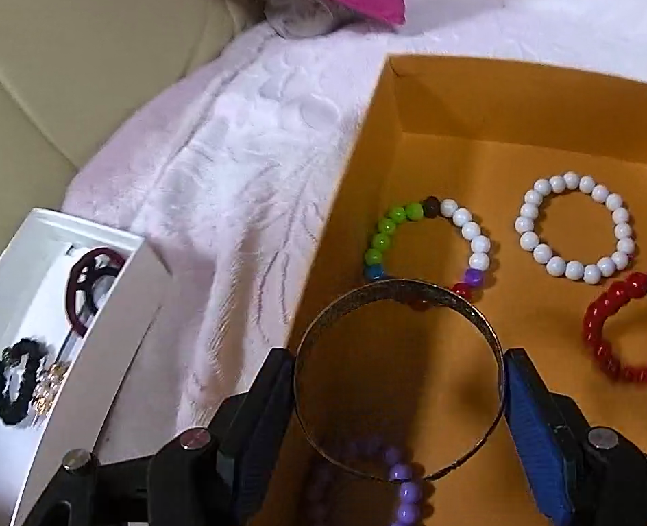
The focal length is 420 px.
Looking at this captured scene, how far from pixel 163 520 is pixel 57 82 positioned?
34.1 centimetres

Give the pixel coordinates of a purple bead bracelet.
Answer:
[374,506]

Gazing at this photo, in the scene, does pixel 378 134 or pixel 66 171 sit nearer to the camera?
pixel 378 134

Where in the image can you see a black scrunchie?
(18, 383)

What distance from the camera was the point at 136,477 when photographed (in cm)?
7.3

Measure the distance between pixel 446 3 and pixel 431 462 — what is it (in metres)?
0.464

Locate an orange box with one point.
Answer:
(532, 81)

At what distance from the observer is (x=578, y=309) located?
169 mm

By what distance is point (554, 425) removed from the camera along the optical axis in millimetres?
76

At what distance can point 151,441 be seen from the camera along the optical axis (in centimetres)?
19.9

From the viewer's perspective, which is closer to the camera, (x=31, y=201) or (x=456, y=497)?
(x=456, y=497)

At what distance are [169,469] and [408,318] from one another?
140 mm

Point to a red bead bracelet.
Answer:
[641, 338]

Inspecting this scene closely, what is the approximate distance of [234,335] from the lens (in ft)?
0.694

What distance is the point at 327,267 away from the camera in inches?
6.61

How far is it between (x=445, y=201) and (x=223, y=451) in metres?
0.169

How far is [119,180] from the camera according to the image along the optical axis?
287 millimetres

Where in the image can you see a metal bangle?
(395, 300)

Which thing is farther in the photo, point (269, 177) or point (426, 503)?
point (269, 177)

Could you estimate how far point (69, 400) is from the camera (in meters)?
0.176

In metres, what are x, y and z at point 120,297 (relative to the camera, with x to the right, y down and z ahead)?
(-0.107, 0.018, 0.202)

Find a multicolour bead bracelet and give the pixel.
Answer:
[427,252]

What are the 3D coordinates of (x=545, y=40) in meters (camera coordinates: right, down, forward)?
(0.202, -0.212, 0.317)
